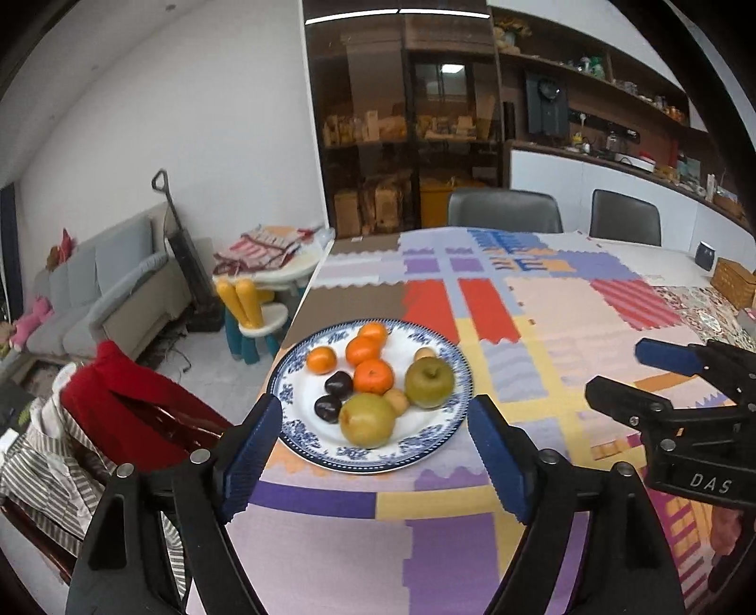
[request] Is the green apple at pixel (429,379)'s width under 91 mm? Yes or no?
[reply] yes
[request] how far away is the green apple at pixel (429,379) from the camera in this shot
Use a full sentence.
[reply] The green apple at pixel (429,379) sits 250 mm from the camera.
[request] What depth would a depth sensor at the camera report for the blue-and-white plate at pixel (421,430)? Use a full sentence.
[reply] Judging by eye, the blue-and-white plate at pixel (421,430) is 245 mm from the camera.
